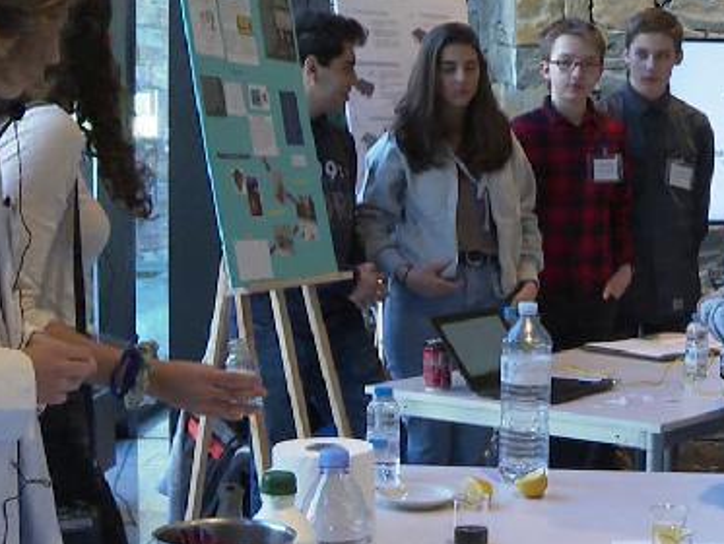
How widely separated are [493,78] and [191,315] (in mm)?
1639

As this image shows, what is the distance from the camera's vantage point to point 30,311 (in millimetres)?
2699

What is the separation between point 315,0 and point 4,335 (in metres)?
5.25

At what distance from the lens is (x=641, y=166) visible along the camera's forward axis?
524 centimetres

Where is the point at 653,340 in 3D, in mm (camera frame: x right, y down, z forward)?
(870, 207, 4507)

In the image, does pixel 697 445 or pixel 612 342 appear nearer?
pixel 612 342

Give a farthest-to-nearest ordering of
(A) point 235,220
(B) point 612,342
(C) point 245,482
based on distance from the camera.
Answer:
(B) point 612,342
(A) point 235,220
(C) point 245,482

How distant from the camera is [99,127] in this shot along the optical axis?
10.1ft

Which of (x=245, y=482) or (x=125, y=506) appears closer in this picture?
(x=245, y=482)

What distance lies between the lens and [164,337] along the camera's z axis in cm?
689

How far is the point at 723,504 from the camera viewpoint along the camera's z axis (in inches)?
96.8

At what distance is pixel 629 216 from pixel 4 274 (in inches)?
132

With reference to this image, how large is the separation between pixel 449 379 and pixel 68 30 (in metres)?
1.33

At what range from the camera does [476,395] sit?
12.1 feet

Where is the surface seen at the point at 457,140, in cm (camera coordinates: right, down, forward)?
(30, -42, 485)

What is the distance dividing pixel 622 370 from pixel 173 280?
2818mm

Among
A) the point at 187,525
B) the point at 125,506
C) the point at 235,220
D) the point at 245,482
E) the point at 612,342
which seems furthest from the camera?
the point at 125,506

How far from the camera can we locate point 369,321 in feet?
16.9

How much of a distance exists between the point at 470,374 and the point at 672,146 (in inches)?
74.4

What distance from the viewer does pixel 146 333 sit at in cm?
697

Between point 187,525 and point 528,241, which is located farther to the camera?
point 528,241

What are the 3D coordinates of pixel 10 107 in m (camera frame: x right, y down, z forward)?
(-0.62, -0.29, 2.80)

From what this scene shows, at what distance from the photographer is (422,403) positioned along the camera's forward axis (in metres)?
3.72
